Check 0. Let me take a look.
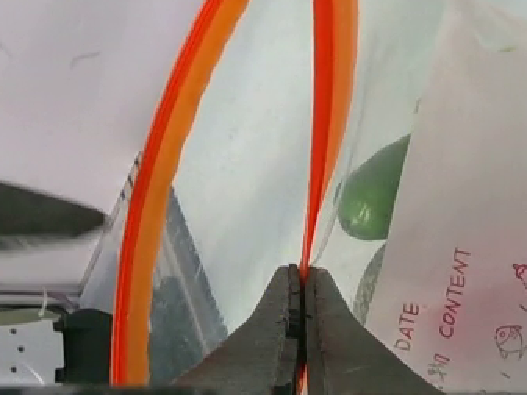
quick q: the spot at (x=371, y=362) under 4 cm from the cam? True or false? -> false
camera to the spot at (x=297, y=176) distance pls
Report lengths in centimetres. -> 56 cm
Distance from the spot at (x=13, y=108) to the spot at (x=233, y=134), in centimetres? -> 28 cm
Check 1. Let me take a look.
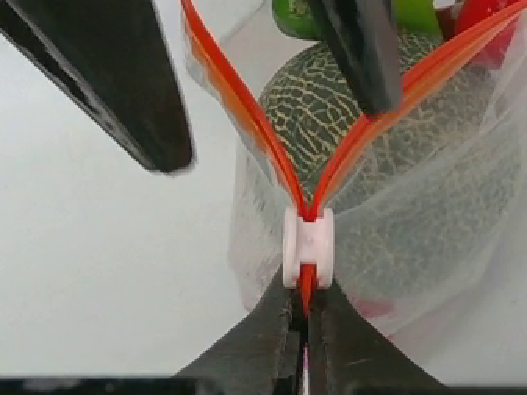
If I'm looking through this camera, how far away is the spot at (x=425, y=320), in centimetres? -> 36 cm
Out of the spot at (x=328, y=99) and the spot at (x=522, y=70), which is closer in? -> the spot at (x=328, y=99)
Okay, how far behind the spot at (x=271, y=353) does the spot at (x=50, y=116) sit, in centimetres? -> 35 cm
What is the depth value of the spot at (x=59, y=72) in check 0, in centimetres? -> 73 cm
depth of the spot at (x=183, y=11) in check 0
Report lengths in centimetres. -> 73 cm
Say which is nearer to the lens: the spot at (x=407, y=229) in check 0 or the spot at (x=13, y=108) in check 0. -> the spot at (x=407, y=229) in check 0
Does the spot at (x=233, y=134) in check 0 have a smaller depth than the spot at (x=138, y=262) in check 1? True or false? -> false
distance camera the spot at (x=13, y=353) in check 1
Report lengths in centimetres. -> 39 cm
